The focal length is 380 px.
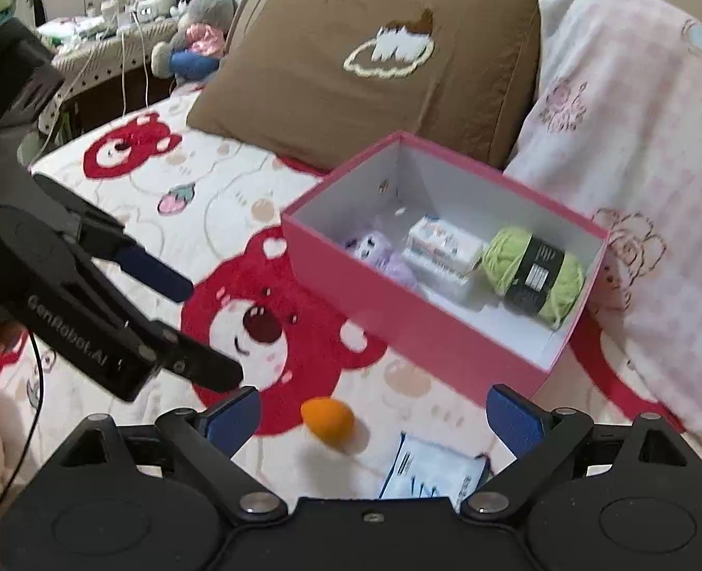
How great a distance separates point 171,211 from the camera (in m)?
0.549

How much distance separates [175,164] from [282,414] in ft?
1.693

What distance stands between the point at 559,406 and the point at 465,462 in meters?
0.118

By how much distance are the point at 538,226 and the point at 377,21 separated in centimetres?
39.0

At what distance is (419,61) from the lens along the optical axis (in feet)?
1.441

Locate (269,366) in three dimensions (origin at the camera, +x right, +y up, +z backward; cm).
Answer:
(-8.2, -8.0, -37.7)

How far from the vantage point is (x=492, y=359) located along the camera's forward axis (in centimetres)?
28.3

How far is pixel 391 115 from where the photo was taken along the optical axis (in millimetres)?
478

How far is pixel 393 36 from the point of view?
466 mm

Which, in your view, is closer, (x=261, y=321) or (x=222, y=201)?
(x=261, y=321)

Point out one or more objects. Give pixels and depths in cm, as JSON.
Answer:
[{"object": "pink box", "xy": [426, 328], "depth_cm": 31.8}, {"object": "cluttered desk", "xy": [104, 31], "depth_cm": 99.9}]

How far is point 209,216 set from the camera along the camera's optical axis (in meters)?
0.536

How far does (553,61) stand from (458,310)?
32.2cm

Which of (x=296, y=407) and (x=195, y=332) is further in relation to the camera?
(x=195, y=332)

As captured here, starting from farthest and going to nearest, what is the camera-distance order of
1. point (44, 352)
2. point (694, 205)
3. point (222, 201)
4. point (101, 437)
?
point (222, 201), point (44, 352), point (694, 205), point (101, 437)

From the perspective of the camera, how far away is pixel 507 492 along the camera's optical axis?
5.7 cm

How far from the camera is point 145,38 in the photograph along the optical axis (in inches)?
38.99

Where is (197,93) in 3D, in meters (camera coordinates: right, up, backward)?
(-0.382, 0.474, -0.823)
